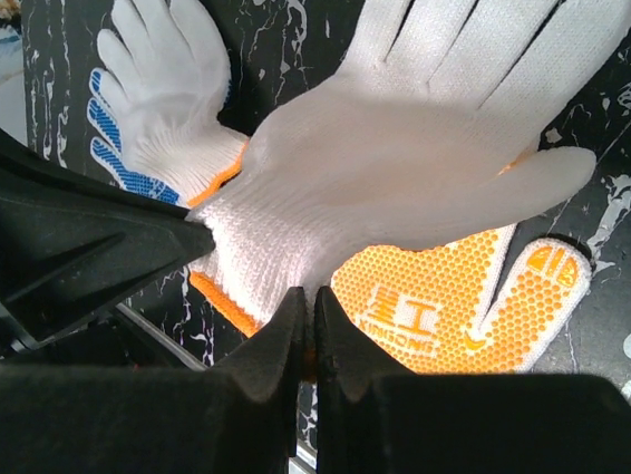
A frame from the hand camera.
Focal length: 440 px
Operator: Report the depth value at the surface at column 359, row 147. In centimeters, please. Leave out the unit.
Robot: 19.5
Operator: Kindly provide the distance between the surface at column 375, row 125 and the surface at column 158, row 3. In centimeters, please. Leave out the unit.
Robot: 24.5
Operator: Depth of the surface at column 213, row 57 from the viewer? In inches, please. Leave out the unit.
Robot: 12.3
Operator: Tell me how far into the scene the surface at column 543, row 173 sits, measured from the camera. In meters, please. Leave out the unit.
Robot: 0.180
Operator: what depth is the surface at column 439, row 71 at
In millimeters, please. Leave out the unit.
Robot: 211
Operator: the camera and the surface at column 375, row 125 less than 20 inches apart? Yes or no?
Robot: yes
